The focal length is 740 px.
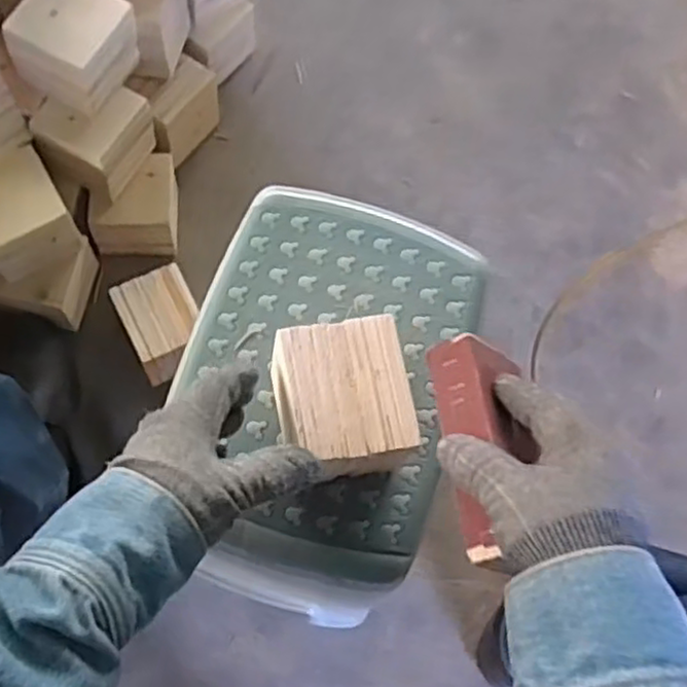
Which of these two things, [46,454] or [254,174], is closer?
[46,454]

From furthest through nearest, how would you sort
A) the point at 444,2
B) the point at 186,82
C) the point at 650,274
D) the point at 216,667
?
1. the point at 444,2
2. the point at 650,274
3. the point at 186,82
4. the point at 216,667

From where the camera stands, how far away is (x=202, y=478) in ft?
1.308

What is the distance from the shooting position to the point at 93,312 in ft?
2.966

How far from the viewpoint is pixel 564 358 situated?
3.138ft

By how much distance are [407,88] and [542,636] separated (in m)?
0.847

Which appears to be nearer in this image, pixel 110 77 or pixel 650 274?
pixel 110 77

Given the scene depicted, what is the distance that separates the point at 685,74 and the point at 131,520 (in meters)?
1.065

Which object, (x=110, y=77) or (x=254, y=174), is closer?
(x=110, y=77)

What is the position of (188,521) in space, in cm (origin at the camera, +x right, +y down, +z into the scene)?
(-8.3, 9.6, 38.8)

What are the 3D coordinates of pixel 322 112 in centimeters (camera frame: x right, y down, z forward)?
(-3.1, -31.1, 102.9)

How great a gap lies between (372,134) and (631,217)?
14.05 inches

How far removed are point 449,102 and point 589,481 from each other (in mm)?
776

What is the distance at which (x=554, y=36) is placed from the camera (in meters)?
1.111

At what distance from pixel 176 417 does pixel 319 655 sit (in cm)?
45.7

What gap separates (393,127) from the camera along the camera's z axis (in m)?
1.034

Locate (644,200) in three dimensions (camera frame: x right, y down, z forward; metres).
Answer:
(0.392, -0.186, 1.023)

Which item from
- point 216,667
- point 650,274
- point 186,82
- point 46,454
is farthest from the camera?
point 650,274

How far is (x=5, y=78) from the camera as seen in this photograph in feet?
2.618

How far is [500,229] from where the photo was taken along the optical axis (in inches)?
40.17

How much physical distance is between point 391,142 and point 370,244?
443 millimetres

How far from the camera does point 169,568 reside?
37.5 cm

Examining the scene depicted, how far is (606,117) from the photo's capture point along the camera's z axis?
3.569ft
